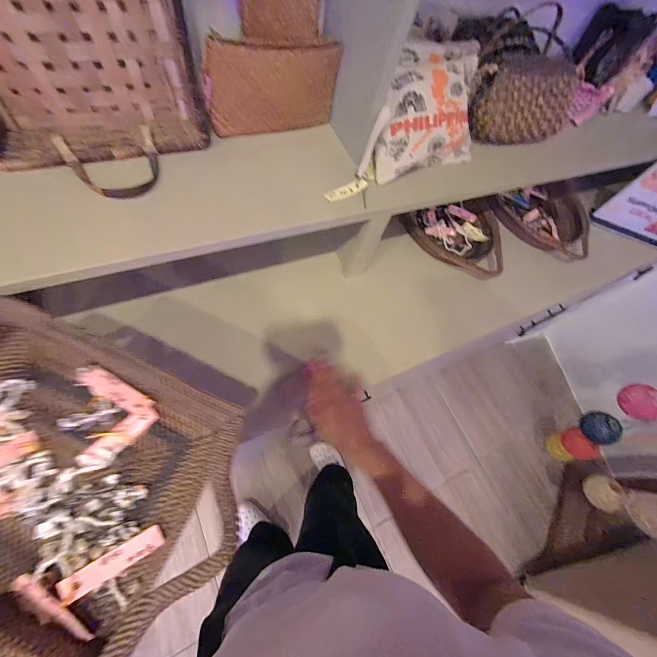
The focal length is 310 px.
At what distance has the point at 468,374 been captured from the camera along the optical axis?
1.720m

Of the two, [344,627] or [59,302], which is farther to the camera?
[59,302]

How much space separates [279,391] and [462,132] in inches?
20.96

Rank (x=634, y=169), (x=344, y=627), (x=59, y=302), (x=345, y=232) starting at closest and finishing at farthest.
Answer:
(x=344, y=627) → (x=59, y=302) → (x=345, y=232) → (x=634, y=169)

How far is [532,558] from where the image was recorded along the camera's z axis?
1.426 metres

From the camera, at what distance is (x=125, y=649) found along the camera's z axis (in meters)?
0.232

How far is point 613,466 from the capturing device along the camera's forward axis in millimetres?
1627

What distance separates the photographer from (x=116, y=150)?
1.334 ft

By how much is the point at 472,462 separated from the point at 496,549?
0.374 meters

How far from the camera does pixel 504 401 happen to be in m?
1.706

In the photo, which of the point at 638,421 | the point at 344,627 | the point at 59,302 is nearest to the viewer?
the point at 344,627

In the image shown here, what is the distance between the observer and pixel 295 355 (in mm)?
539

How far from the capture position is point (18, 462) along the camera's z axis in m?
0.279

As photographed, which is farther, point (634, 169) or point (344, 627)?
point (634, 169)

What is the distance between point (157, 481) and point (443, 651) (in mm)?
267

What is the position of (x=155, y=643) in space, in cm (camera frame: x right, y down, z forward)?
(-59.8, 108.6, 105.3)

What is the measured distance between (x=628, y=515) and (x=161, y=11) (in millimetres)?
1843

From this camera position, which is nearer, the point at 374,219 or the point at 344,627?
the point at 344,627

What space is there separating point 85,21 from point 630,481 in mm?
1866

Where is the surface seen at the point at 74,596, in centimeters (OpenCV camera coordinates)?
(-20.8, 21.9, 25.0)

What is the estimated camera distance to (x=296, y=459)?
133.6 cm

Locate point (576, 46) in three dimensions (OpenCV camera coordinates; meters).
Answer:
(0.546, -0.621, 0.672)

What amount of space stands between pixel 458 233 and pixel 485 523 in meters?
1.406
